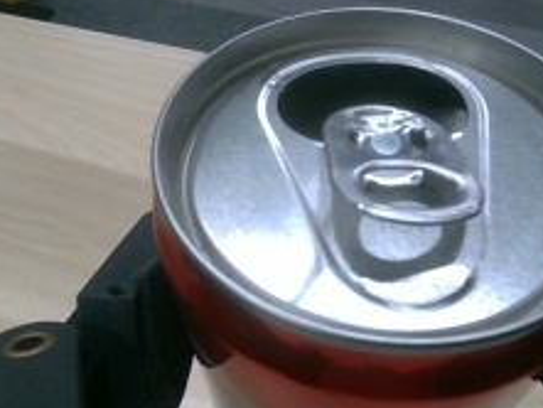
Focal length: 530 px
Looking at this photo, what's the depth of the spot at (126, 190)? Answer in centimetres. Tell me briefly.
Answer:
The spot at (126, 190) is at a depth of 29.3 cm.
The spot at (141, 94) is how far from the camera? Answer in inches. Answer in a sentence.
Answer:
The camera is separated from the spot at (141, 94) by 13.7 in.
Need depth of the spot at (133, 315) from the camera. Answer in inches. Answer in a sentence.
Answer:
The camera sees the spot at (133, 315) at a depth of 2.8 in.
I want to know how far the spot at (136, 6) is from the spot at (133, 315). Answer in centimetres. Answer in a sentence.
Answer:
The vector from the spot at (136, 6) to the spot at (133, 315) has a length of 173.2 cm.
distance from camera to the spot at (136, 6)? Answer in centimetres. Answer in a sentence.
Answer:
From the viewpoint of this photo, the spot at (136, 6) is 164.0 cm away.
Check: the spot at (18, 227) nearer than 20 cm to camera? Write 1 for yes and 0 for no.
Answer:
0
